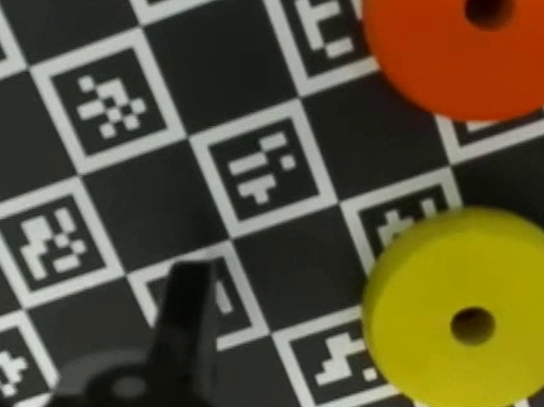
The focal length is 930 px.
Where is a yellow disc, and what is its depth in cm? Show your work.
Position in the image: (470, 305)
Edges: (428, 219), (513, 404)
Apparent size = √((513 − 428)² + (404 − 219)²) = 204 px
True size ≈ 3.7 cm
Depth = focal length × true size / apparent size = 930 × 3.7 / 204 = 16.9 cm
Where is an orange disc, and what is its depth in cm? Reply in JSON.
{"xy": [486, 13], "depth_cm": 14.3}
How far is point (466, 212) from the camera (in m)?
0.156
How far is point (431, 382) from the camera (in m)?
0.161
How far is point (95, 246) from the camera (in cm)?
16.3
